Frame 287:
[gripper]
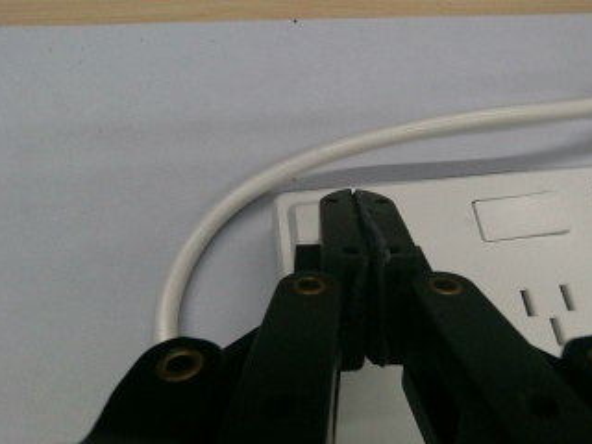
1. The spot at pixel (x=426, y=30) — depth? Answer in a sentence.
From where the picture was taken, the spot at pixel (x=426, y=30) is about 0.182 metres away.
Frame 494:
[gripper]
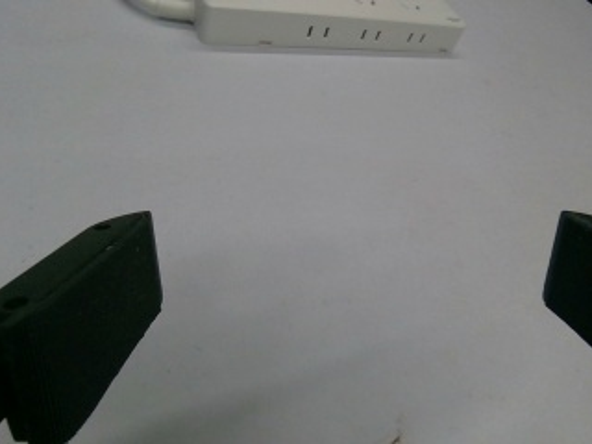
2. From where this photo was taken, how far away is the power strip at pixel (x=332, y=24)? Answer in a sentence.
Relative to the camera, the power strip at pixel (x=332, y=24) sits at a depth of 0.265 metres.
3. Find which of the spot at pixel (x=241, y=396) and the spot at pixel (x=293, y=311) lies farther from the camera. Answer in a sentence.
Of the two, the spot at pixel (x=241, y=396) and the spot at pixel (x=293, y=311), the farther is the spot at pixel (x=293, y=311).
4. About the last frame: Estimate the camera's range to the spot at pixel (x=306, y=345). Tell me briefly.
The depth of the spot at pixel (x=306, y=345) is 0.154 metres.
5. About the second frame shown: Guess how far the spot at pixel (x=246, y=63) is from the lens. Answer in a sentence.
The spot at pixel (x=246, y=63) has a depth from the camera of 0.244 metres.
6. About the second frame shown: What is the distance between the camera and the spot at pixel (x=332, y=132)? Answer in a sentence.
In camera coordinates, the spot at pixel (x=332, y=132) has a depth of 0.229 metres.
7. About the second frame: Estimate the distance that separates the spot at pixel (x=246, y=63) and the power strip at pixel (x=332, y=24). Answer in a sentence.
A straight line from the spot at pixel (x=246, y=63) to the power strip at pixel (x=332, y=24) would be 0.067 metres long.
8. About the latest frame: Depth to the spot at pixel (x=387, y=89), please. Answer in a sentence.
The spot at pixel (x=387, y=89) is at a depth of 0.271 metres.
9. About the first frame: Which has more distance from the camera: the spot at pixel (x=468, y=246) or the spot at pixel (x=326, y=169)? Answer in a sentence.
Of the spot at pixel (x=326, y=169) and the spot at pixel (x=468, y=246), the one farther from the camera is the spot at pixel (x=326, y=169).
